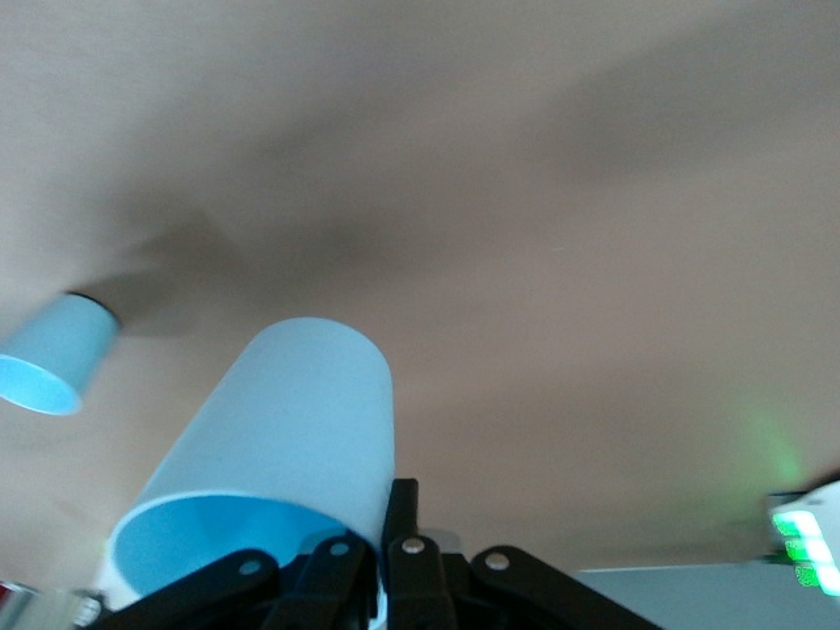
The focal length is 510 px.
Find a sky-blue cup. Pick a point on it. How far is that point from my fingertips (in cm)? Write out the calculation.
Where the fingertips would meet: at (389, 502), depth: about 16.4 cm
Sky-blue cup: at (50, 357), depth: about 38.3 cm
Ahead = object depth - fingertip depth = 38.3 - 16.4 = 21.9 cm
Right of the fingertips: about -27.3 cm
Down from the fingertips: about -2.9 cm
Total distance = sqrt(ahead^2 + right^2 + down^2) = sqrt(21.9^2 + (-27.3)^2 + (-2.9)^2) = 35.1 cm
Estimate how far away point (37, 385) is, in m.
0.410
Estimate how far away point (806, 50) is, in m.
0.247
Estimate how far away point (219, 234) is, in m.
0.379
